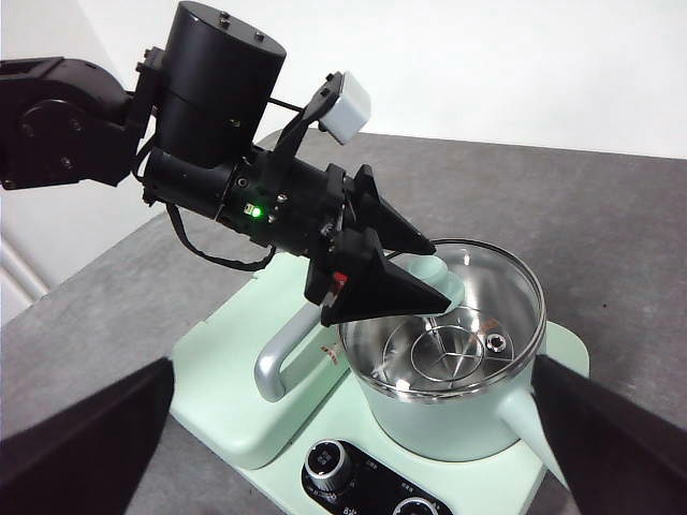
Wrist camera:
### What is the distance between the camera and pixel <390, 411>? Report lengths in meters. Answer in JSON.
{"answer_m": 0.354}

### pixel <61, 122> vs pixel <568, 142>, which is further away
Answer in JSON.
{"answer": "pixel <568, 142>"}

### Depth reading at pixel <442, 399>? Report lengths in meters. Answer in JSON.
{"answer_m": 0.316}

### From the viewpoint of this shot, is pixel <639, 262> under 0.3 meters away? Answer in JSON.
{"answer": false}

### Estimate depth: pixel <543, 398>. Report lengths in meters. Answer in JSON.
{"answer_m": 0.114}

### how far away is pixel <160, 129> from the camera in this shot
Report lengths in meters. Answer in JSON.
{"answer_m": 0.268}

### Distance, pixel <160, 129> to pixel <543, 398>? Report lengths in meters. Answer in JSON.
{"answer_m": 0.238}

